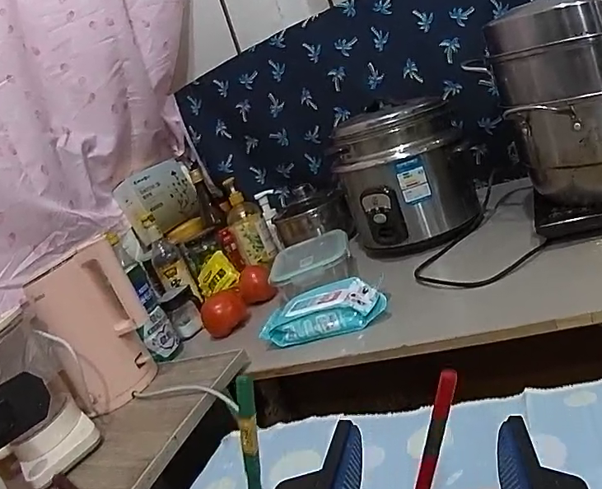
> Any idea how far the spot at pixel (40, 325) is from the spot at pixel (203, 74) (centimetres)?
80.8
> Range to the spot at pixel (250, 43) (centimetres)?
131.7
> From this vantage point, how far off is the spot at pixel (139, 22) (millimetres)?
1177
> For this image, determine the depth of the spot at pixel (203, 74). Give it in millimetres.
1292
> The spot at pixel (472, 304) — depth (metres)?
0.653
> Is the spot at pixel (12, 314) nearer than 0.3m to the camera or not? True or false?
false
